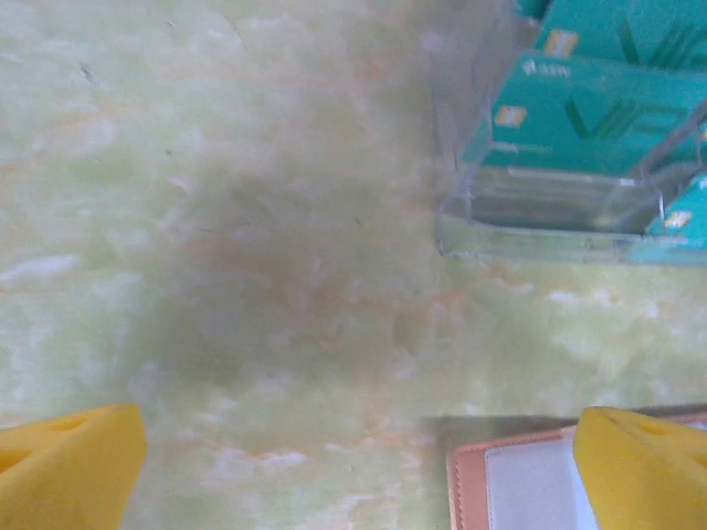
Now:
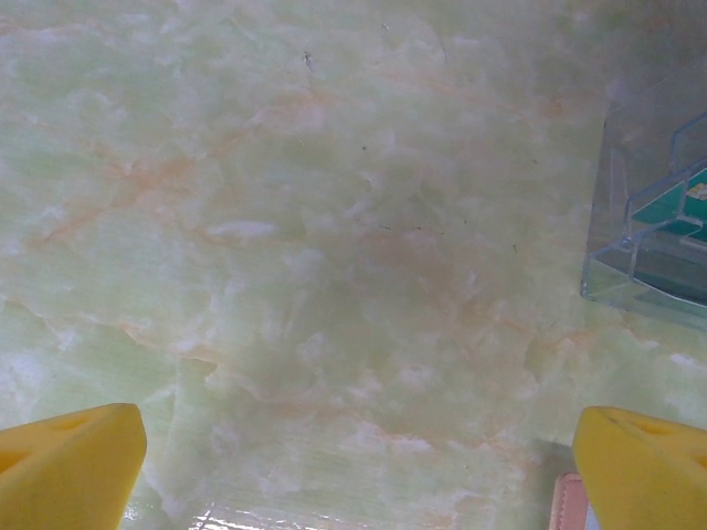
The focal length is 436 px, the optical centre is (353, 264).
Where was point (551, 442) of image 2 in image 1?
[442, 416]
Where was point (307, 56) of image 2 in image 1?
[85, 69]
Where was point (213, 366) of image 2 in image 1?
hidden
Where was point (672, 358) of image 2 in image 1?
[550, 296]
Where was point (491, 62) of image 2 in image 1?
[293, 39]
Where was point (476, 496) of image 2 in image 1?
[371, 498]
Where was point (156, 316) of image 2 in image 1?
out of view
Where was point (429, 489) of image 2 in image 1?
[314, 505]
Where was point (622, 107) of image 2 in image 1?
[442, 58]
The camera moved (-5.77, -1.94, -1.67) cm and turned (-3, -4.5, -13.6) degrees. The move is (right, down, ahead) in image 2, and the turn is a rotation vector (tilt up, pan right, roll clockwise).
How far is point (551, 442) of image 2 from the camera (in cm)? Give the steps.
Match in image 1: (442, 416)
Lens distortion: small
Corrected for the turn = (442, 416) rotated by (3, 4.5, 13.6) degrees = (440, 414)
Shift in x = 440 - 551 = -111 px
Pixels from centre = 440 - 353 = 87 px
Depth = (focal length * move right - pixels from centre * move ahead) / shift = (436 * (-5.77) - 87 * (-1.67)) / (-111) = (-2515.72 - (-145.29)) / (-111) = -2370.43 / (-111) = 21.4 cm
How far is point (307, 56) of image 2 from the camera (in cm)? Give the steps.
Match in image 1: (85, 69)
Lens distortion: small
Corrected for the turn = (85, 69) rotated by (3, 4.5, 13.6) degrees = (177, -4)
Shift in x = 177 - 307 = -130 px
Pixels from centre = 177 - 353 = -176 px
Depth = (focal length * move right - pixels from centre * move ahead) / shift = (436 * (-5.77) - (-176) * (-1.67)) / (-130) = (-2515.72 - 293.92) / (-130) = -2809.64 / (-130) = 21.6 cm
